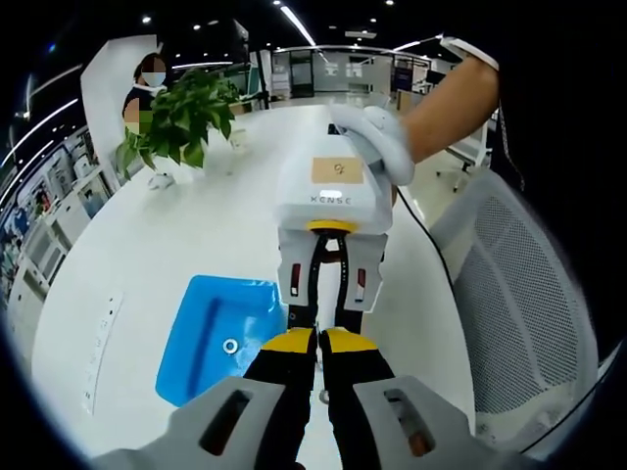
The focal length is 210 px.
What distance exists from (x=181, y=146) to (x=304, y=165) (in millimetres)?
496

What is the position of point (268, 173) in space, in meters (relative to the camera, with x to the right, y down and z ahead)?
(-0.133, -0.165, 0.528)

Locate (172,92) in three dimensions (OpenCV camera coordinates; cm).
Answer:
(-40.4, -39.7, 36.1)

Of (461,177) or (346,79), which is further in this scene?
(346,79)

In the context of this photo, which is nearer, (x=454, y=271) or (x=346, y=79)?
(x=454, y=271)

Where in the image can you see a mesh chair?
(529,294)

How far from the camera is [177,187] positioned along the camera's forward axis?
527 mm

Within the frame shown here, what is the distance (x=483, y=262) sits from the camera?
25.2cm

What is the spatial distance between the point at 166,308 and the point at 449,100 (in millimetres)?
484

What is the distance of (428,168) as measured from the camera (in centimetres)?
210.2

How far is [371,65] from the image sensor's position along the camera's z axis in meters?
4.272

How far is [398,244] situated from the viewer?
331 mm

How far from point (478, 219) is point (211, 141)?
42.55 inches

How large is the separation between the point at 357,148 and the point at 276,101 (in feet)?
21.907

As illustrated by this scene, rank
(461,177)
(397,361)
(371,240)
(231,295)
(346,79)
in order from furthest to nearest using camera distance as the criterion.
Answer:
(346,79) → (461,177) → (231,295) → (397,361) → (371,240)

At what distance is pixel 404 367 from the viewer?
0.621 ft

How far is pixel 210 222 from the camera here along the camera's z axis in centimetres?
39.2

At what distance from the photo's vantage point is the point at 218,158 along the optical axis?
656 mm
